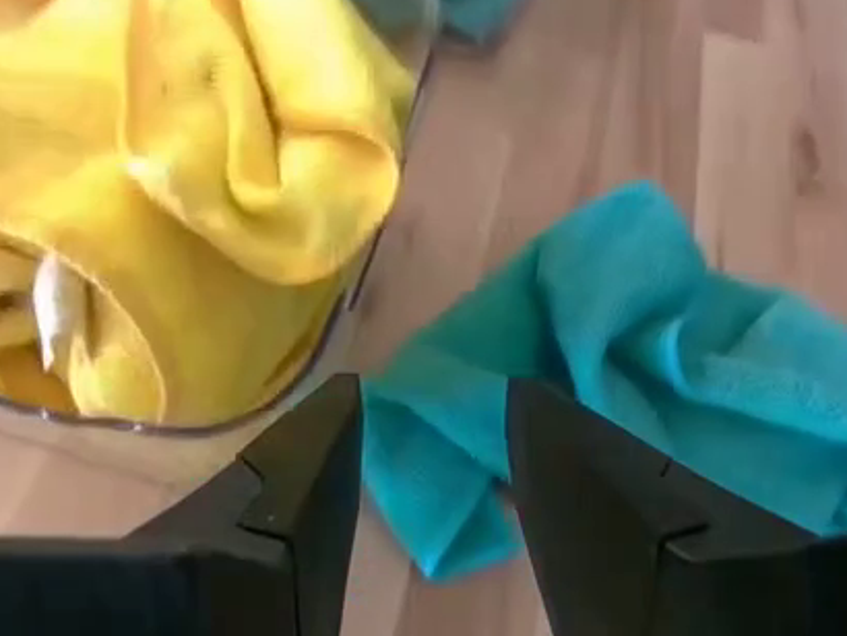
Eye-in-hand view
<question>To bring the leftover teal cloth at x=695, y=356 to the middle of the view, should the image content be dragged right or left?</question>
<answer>left</answer>
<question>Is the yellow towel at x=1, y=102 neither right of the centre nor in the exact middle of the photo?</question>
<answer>yes</answer>
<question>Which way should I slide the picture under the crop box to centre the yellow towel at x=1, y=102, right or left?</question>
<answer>right</answer>
